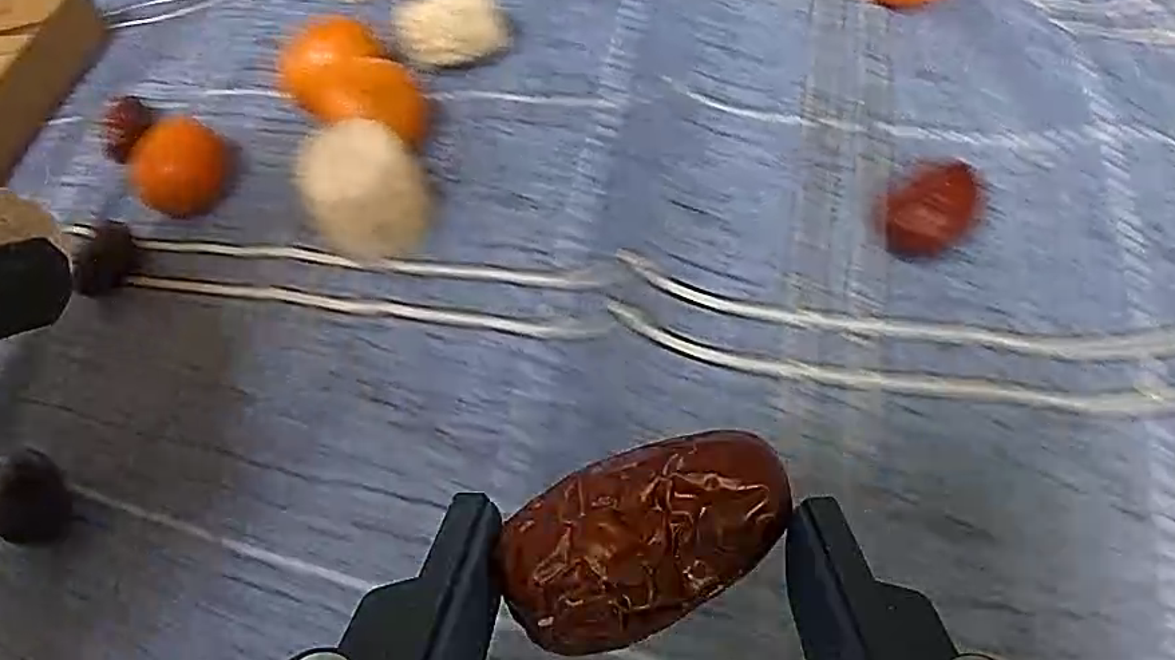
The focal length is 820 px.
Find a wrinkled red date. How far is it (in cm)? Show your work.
Pixel: (644, 540)
Edge pixels: (510, 608), (784, 464)
Span in pixels = √((784 − 510)² + (608 − 464)²) = 310 px
True span ≈ 4.3 cm
Distance = focal length × true span ÷ span in pixels = 820 × 4.3 ÷ 310 = 11.4 cm
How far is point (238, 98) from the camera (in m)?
0.277
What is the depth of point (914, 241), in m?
0.193
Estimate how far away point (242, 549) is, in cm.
17.3
